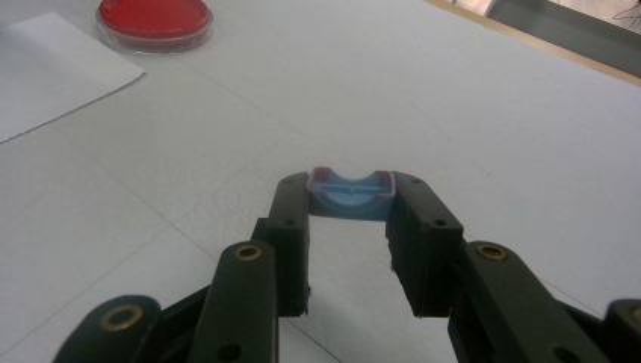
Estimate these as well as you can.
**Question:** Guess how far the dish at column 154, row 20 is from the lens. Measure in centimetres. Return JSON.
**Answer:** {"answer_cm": 23.6}

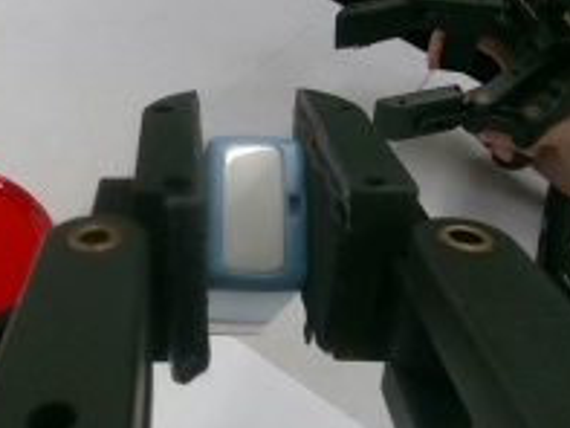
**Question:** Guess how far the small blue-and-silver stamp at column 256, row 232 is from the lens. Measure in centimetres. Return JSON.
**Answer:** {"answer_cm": 10.0}

